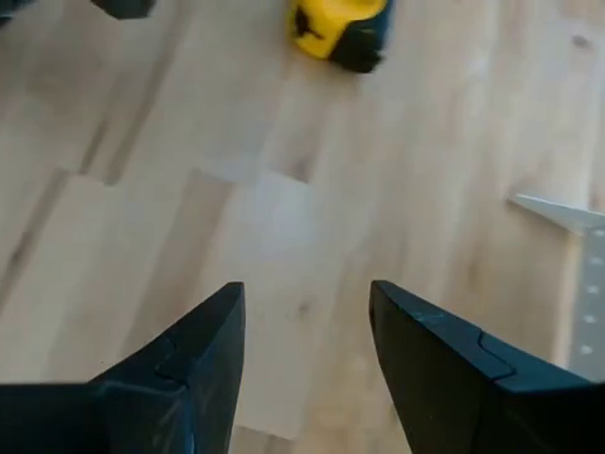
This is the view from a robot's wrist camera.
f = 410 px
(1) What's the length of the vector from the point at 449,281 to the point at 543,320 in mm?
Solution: Roughly 96 millimeters.
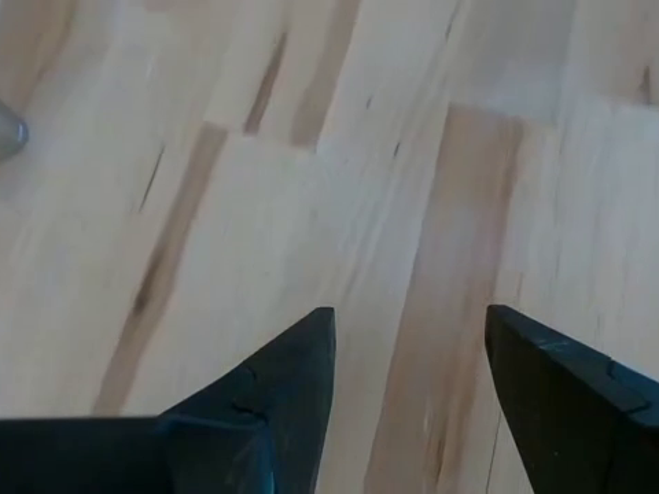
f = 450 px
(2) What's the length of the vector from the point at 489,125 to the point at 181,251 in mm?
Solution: Roughly 122 millimeters.
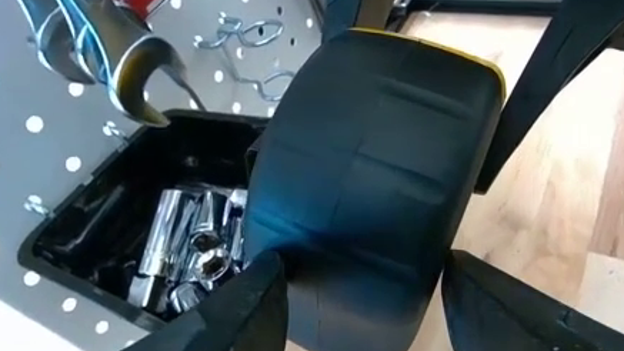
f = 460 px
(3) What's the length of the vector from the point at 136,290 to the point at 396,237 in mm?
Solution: Roughly 150 millimeters.
